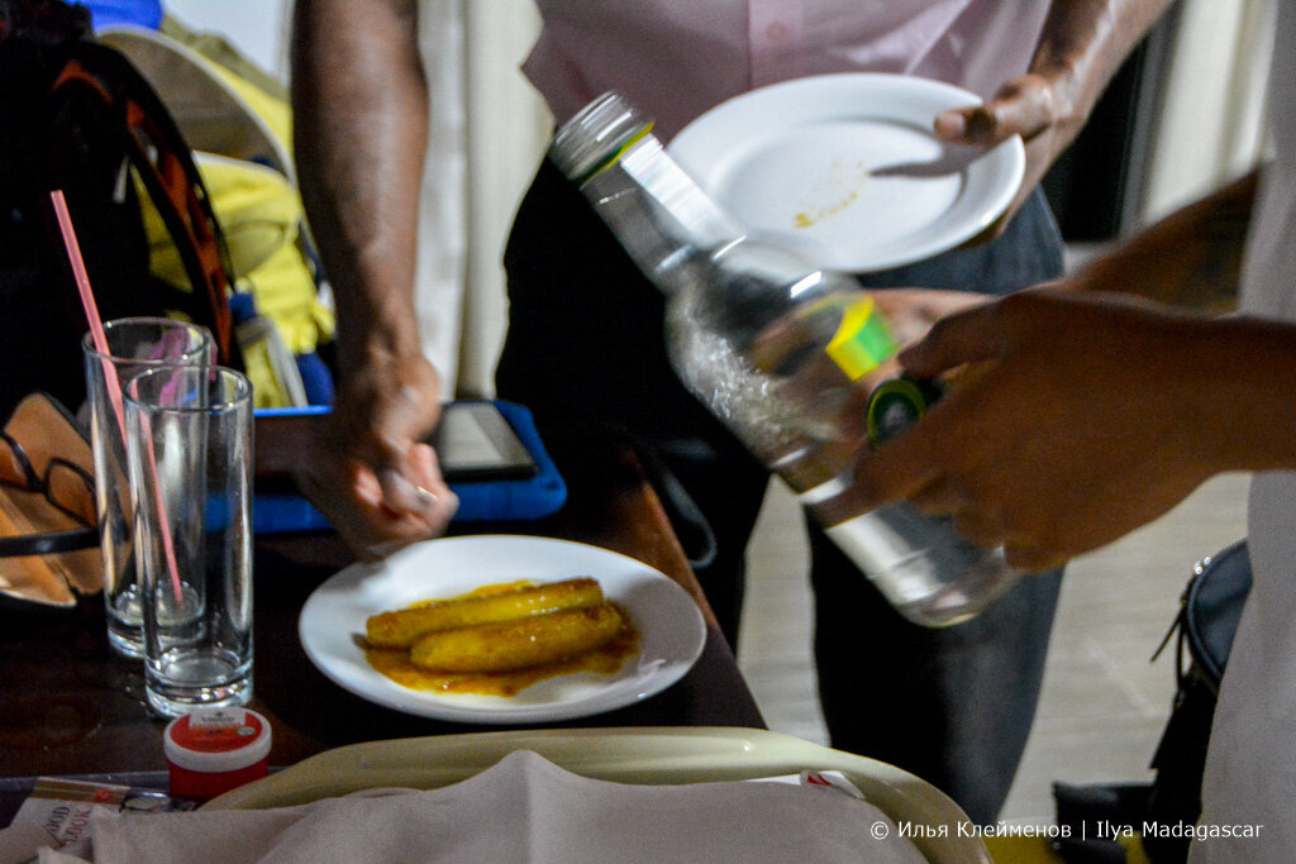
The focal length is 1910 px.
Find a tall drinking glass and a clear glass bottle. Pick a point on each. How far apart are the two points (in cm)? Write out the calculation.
Tall drinking glass: at (194, 533), depth ≈ 82.4 cm
Clear glass bottle: at (778, 358), depth ≈ 85.2 cm
Offset across the image ≈ 26.6 cm
Depth offset = 85.2 − 82.4 = 2.8 cm
Total distance = √(offset across the image² + depth offset²) = √(26.6² + 2.8²) = 26.7 cm
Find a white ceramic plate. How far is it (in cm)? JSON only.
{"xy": [504, 566], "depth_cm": 97.2}
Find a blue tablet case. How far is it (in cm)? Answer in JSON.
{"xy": [470, 493], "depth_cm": 103.3}
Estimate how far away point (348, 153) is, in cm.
111.7
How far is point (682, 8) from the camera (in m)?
1.117
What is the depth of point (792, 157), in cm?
112.5
